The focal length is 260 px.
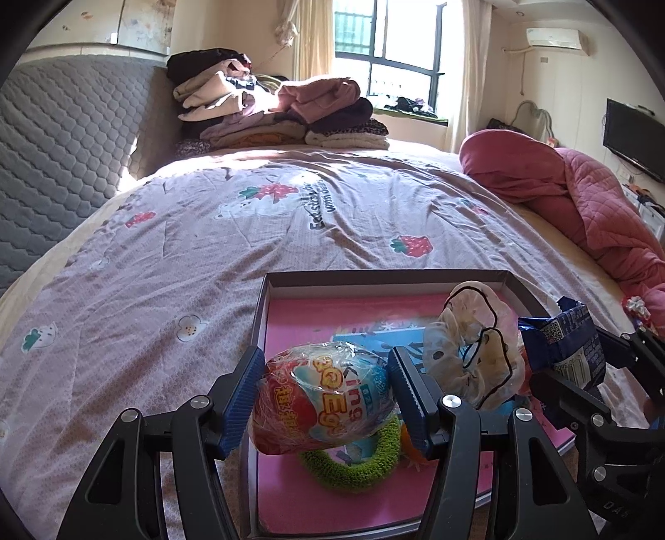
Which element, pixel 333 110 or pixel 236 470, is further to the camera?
pixel 333 110

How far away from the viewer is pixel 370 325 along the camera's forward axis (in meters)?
0.236

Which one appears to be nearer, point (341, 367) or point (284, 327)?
point (341, 367)

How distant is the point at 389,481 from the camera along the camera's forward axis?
0.405ft

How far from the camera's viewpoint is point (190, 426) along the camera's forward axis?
2.39 inches

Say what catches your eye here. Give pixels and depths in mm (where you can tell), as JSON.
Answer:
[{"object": "pink blanket", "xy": [582, 200]}, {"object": "lilac strawberry quilt", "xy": [249, 249], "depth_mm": 318}, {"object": "grey padded headboard", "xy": [62, 145]}, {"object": "pale scrunchie", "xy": [474, 353], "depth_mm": 169}, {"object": "green fuzzy hair tie", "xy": [353, 470]}, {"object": "shallow cardboard box", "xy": [386, 277], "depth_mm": 264}]

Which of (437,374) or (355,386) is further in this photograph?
(437,374)

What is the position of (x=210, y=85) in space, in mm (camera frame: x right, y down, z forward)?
(-509, -865, 772)

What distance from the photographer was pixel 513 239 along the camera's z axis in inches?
16.20

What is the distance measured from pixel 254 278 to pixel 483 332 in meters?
0.232

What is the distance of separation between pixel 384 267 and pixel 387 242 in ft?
0.202

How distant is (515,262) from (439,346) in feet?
0.942

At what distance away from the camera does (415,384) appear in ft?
0.284

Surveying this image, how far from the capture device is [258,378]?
0.346 ft

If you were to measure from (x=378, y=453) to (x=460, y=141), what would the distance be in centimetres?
301.7

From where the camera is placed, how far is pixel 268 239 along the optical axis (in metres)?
0.345

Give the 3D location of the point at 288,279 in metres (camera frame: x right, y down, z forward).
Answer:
(-0.040, -0.006, 0.252)

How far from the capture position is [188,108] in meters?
0.823
